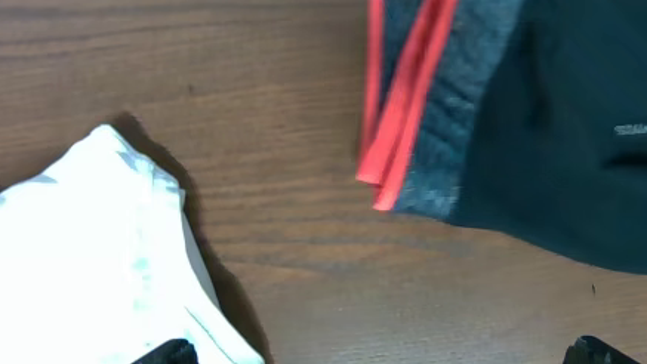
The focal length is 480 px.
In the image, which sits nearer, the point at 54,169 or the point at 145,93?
the point at 54,169

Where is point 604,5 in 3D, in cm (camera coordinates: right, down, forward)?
(19.9, -12.6, 31.9)

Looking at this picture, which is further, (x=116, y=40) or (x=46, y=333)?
(x=116, y=40)

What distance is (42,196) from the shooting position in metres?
0.32

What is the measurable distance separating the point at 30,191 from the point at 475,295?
292 mm

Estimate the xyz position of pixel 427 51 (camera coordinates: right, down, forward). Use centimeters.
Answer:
(7.0, -8.7, 31.6)

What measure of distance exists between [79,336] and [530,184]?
0.961ft

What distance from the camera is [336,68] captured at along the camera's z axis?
0.36m

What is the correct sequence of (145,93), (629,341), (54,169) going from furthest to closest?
1. (145,93)
2. (54,169)
3. (629,341)

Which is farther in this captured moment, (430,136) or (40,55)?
(40,55)

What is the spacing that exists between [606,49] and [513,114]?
0.265 feet

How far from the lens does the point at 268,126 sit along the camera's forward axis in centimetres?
35.7

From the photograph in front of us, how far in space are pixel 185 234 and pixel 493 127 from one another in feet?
0.71

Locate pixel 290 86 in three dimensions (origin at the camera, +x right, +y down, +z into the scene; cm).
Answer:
(-2.2, -7.0, 36.0)

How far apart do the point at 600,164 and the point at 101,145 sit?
0.33 m

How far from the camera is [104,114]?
1.247ft

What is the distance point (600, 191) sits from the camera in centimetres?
29.5

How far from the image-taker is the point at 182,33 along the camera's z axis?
381 millimetres

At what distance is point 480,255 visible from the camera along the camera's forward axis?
317 mm

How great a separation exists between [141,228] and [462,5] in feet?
0.83

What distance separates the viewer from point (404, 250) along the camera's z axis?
0.33 m

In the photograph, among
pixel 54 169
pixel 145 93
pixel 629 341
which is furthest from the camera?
pixel 145 93

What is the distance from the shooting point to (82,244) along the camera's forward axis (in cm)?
31.5
